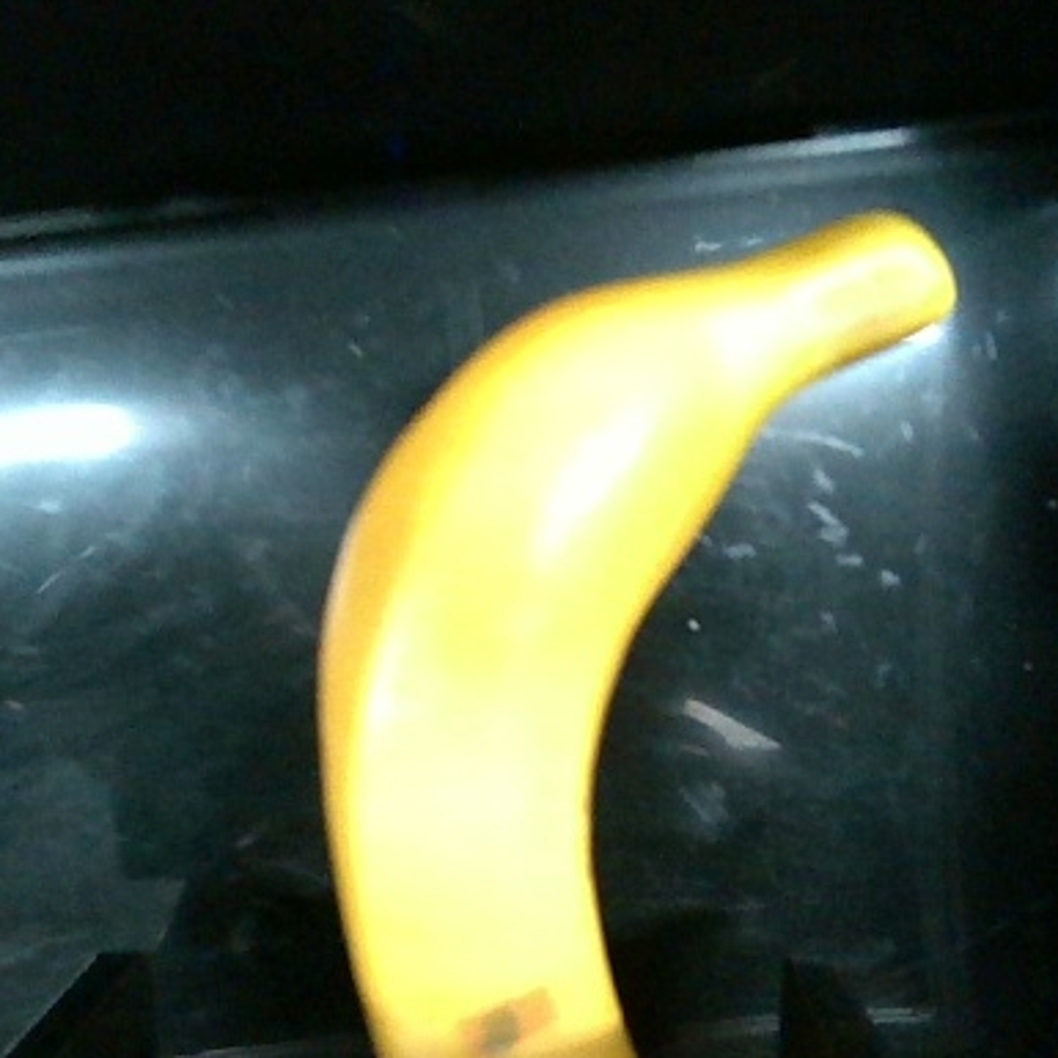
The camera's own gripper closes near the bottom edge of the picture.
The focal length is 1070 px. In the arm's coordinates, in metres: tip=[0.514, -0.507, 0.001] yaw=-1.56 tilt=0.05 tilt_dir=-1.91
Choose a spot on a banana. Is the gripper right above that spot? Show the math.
Banana: at (520, 526)
Spot straight below the gripper: (466, 1016)
Offset right in the image ≈ 0.009 m
Offset up in the image ≈ 0.076 m
Image right, in the arm's axes = (cos(yaw), sin(yaw)) = (cos(-1.56), sin(-1.56)) = (0.011, -1.000)
Image up, in the arm's axes = (-sin(yaw), cos(yaw)) = (1.000, 0.011)
Move = offset right × image right + offset up × image up = 0.009 × (0.011, -1.000) + 0.076 × (1.000, 0.011) = (0.076, -0.008) m
Target = tip + move = (0.514, -0.507) + (0.076, -0.008) = (0.590, -0.515) m
Length of the move = √(0.076² + (-0.008)²) = 0.076 m
Lined up (within 0.02 m)? 0.076 ≥ 0.02, so no
